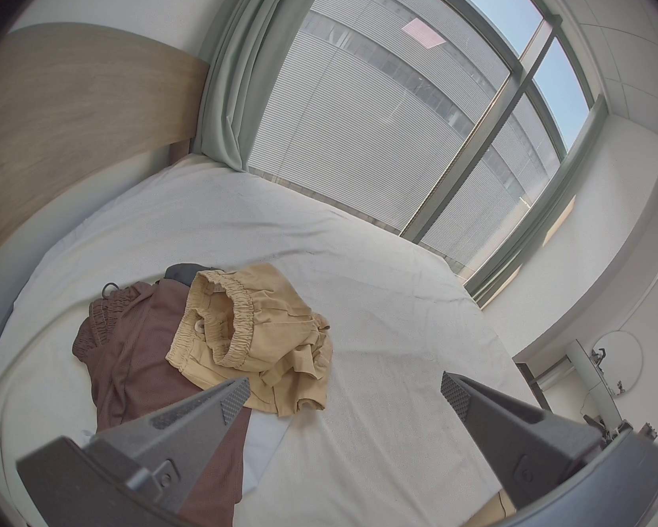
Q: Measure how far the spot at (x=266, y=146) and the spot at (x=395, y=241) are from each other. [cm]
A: About 100.1 centimetres.
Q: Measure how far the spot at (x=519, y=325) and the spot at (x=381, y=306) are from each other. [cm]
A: About 185.9 centimetres.
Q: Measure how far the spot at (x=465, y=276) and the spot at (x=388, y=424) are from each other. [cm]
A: About 204.8 centimetres.
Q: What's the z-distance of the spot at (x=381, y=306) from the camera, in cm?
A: It's roughly 66.5 centimetres from the lens.
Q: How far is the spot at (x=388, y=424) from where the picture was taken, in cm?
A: The spot at (x=388, y=424) sits about 35.1 centimetres away.
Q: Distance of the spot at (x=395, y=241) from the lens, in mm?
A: Around 1325 millimetres.
